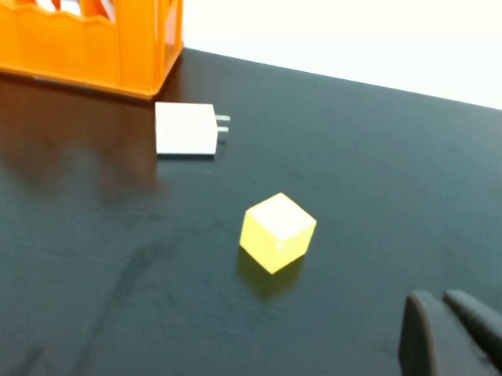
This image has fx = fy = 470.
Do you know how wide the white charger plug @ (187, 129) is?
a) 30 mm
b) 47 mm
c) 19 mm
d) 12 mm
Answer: b
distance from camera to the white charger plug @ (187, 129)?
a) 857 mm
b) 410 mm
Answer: b
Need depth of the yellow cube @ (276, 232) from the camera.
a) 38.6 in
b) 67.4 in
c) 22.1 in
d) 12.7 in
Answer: d
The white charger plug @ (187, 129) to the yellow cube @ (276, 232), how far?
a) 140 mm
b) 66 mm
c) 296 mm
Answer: a
